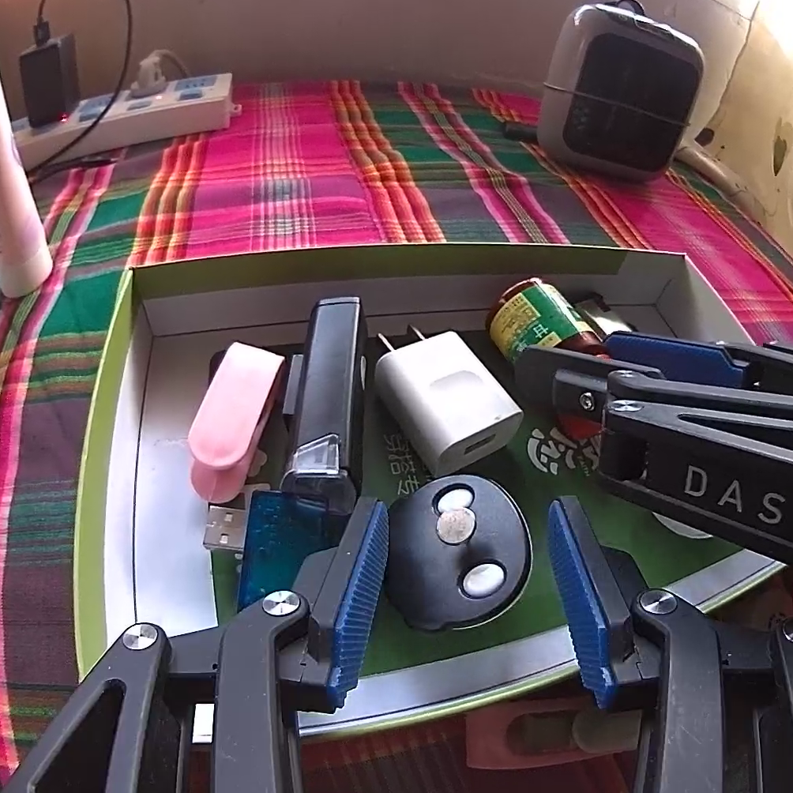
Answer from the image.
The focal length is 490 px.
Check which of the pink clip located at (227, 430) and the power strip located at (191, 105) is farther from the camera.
the power strip

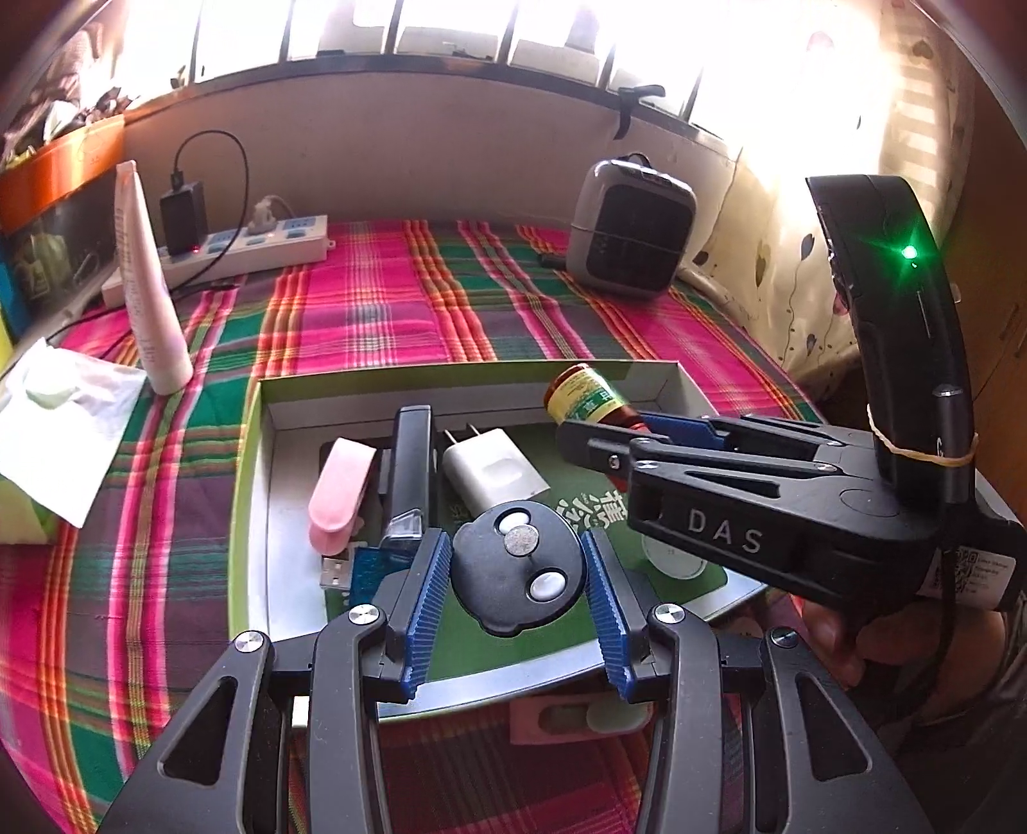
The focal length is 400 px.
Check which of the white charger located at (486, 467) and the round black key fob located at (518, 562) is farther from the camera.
the white charger

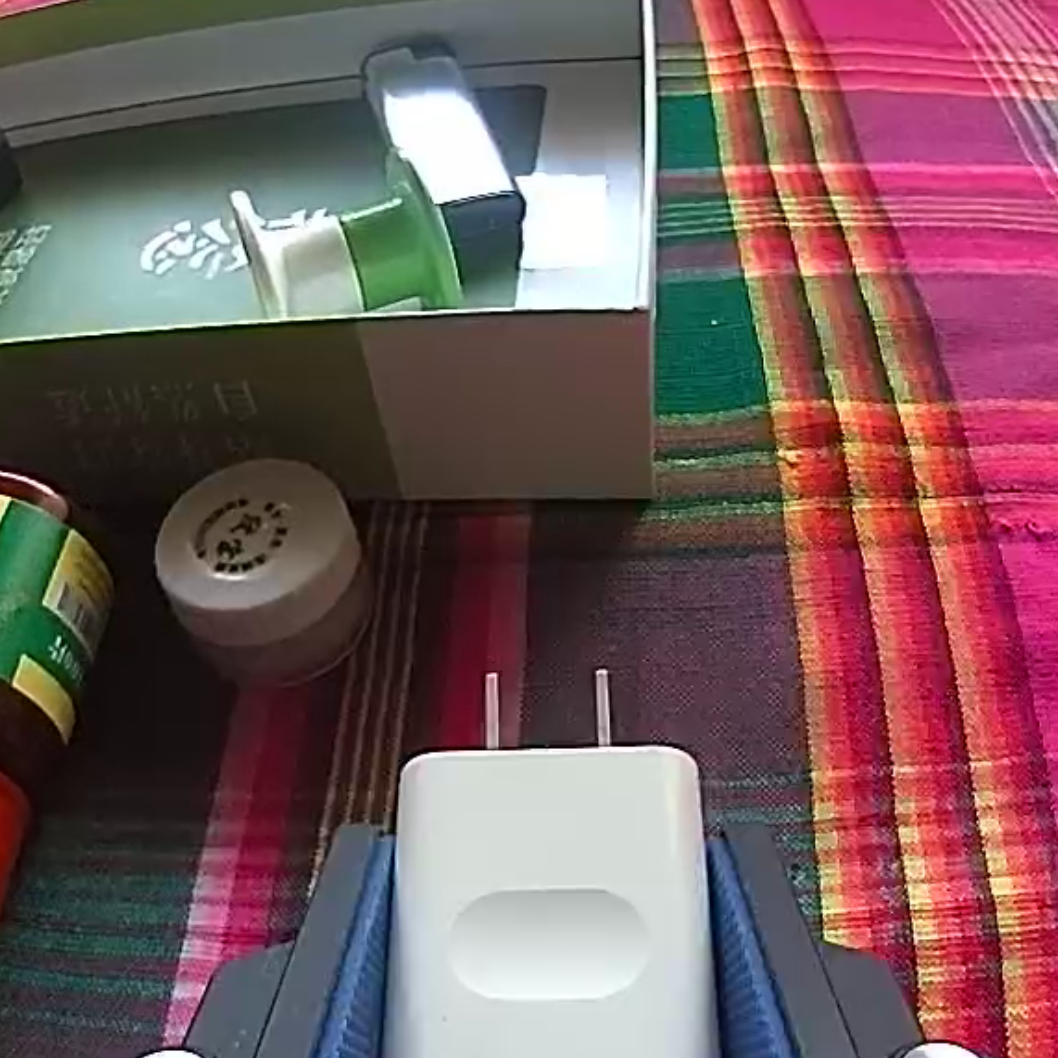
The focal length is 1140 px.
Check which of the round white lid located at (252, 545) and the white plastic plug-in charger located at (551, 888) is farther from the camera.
the round white lid

